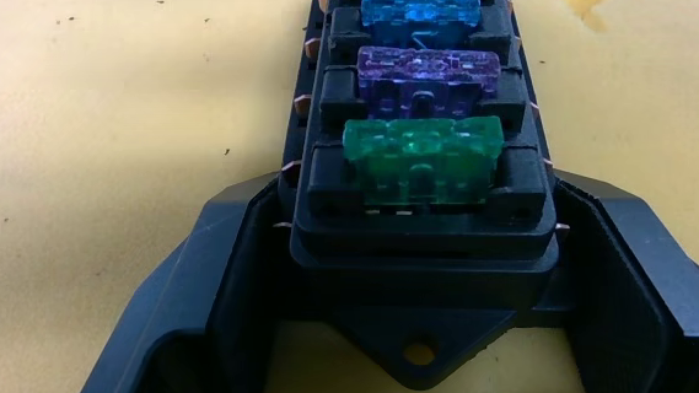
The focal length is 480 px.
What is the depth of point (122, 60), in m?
0.131
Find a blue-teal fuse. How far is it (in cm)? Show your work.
Location: (415, 20)
Endpoints: (363, 21), (479, 21)
Size in the image = 479 − 363 = 116 px
Real size ≈ 2.2 cm
Distance from the camera = focal length × real size / size in the image = 480 × 2.2 / 116 = 9.1 cm
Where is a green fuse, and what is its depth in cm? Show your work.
Location: (440, 160)
Endpoints: (351, 162), (497, 159)
Size in the image = √((497 − 351)² + (162 − 159)²) = 146 px
Real size ≈ 2.0 cm
Distance from the camera = focal length × real size / size in the image = 480 × 2.0 / 146 = 6.6 cm
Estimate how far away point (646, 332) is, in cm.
6.1
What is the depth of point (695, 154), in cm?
10.9
